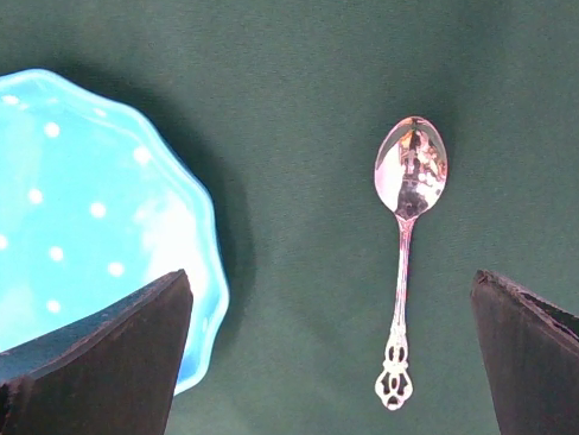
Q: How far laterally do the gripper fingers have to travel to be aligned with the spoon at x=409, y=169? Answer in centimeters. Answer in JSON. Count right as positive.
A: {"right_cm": 3.5}
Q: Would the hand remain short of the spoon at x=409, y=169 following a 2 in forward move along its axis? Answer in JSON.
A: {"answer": true}
